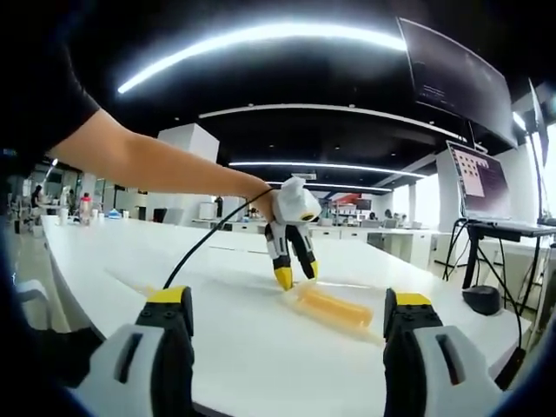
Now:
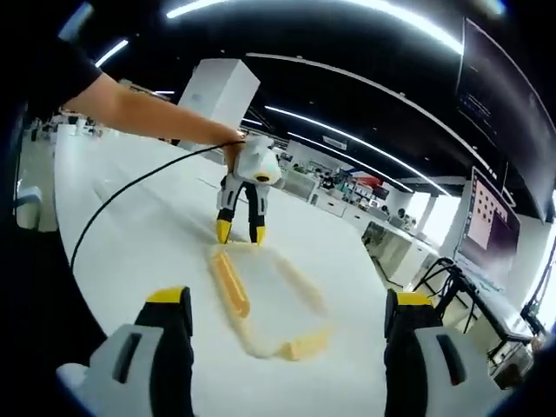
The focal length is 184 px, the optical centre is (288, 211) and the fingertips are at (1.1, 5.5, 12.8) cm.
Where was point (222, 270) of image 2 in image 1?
[321, 304]
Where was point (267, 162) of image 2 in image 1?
[310, 200]
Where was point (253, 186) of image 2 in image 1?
[294, 227]
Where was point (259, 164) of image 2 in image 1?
[303, 205]
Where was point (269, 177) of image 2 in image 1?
[314, 214]
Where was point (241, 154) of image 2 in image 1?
[278, 200]
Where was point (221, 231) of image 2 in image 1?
[284, 278]
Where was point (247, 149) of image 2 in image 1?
[285, 194]
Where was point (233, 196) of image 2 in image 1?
[283, 242]
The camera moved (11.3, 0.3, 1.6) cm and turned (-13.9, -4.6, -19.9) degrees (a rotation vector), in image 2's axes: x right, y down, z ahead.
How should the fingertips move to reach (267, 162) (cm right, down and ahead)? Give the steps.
In image 1: (310, 200)
Lens distortion: small
With the camera's turn undone = (310, 200) rotated by (13.9, 4.6, 19.9) degrees = (337, 166)
Parallax in x = 337 − 267 = 70 px
Pixels from centre = 337 − 288 = 49 px
Depth = (focal length × move right − pixels from centre × move ahead) / parallax = (184 × 11.3 − 49 × 1.6) / 70 = (2079.2 − 78.4) / 70 = 2000.8 / 70 = 28.6 cm
Right of the camera ≈ -3.4 cm
Down from the camera ≈ -8.0 cm
From the fingertips = (right, down, depth) − fingertips = (-3.4, -8.0, 28.6) − (1.1, 5.5, 12.8) = (-4.5, -13.5, 15.8) cm
Between the fingers? no
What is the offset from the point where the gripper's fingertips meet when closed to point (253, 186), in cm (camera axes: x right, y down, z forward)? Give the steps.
In image 1: (294, 227)
Lens distortion: small
With the camera's turn undone = (294, 227) rotated by (13.9, 4.6, 19.9) degrees = (311, 187)
Parallax in x = 311 − 253 = 58 px
Pixels from centre = 311 − 288 = 23 px
Depth = (focal length × move right − pixels from centre × move ahead) / parallax = (184 × 11.3 − 23 × 1.6) / 58 = (2079.2 − 36.8) / 58 = 2042.4 / 58 = 35.2 cm
Right of the camera ≈ -6.8 cm
Down from the camera ≈ -5.0 cm
From the fingertips = (right, down, depth) − fingertips = (-6.8, -5.0, 35.2) − (1.1, 5.5, 12.8) = (-7.9, -10.5, 22.4) cm
Between the fingers? no
